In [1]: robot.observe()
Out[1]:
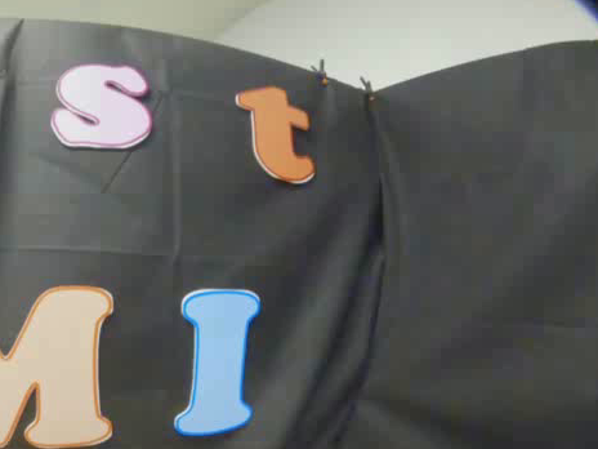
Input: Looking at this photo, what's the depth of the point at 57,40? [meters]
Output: 0.723m
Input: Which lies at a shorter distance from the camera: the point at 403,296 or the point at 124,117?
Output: The point at 124,117
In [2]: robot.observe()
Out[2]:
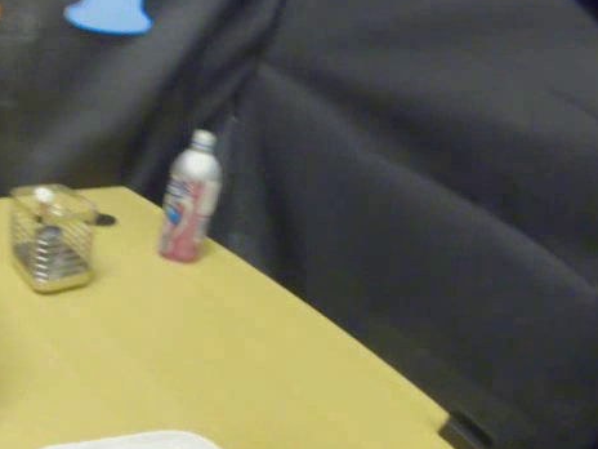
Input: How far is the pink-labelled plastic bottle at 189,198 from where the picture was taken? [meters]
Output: 0.509m
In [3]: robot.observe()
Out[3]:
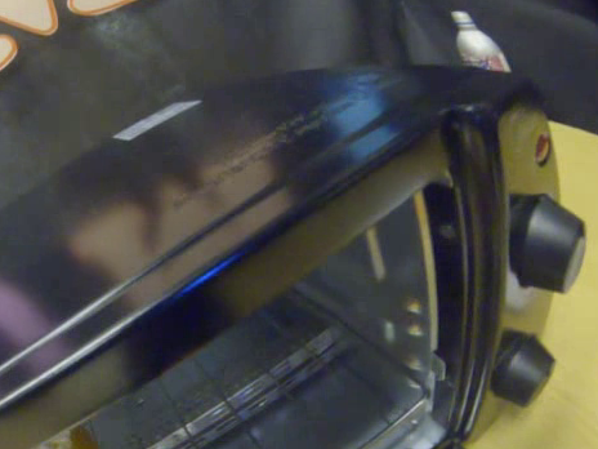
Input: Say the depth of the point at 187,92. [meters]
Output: 0.565m
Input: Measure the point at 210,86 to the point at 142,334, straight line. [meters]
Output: 0.579m
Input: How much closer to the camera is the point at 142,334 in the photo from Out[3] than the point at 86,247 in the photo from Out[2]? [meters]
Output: 0.351m
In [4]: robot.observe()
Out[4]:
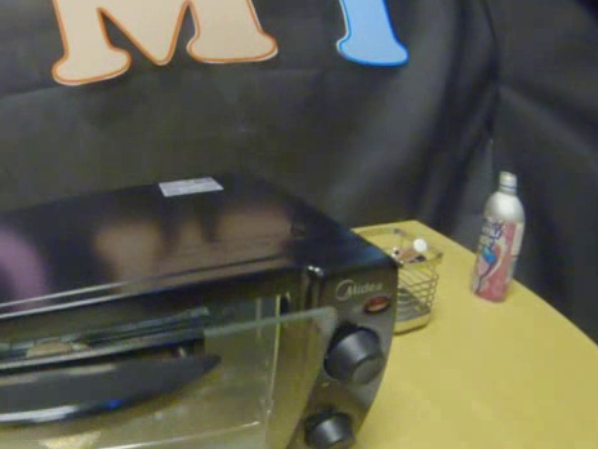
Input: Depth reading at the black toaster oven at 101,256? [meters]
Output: 0.209m
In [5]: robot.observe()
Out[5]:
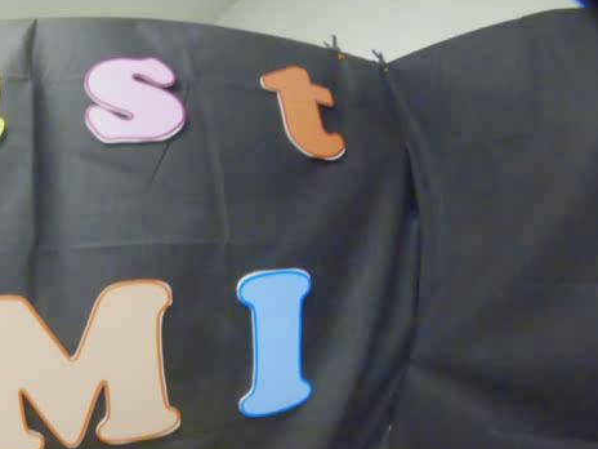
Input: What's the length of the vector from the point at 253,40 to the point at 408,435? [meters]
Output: 1.124m
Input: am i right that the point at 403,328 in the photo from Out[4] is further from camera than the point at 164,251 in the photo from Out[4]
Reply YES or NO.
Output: YES
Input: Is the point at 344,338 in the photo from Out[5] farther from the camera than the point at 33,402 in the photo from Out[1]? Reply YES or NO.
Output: YES
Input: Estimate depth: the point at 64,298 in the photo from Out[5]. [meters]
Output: 0.569m
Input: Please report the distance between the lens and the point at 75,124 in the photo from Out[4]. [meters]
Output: 0.575m
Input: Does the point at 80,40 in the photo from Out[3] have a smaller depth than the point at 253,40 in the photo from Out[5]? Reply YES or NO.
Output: YES
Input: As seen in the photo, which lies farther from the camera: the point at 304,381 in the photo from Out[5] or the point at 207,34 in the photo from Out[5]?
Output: The point at 207,34 in the photo from Out[5]
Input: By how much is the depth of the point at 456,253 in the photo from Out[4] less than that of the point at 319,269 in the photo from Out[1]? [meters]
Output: 0.159m
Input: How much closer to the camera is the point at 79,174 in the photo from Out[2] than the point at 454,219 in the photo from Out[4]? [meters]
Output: 0.240m
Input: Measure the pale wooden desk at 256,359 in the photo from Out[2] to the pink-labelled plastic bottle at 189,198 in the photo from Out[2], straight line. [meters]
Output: 0.235m
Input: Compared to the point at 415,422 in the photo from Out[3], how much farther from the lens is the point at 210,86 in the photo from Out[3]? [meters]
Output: 0.372m
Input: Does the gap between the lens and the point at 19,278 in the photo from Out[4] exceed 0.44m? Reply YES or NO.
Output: NO
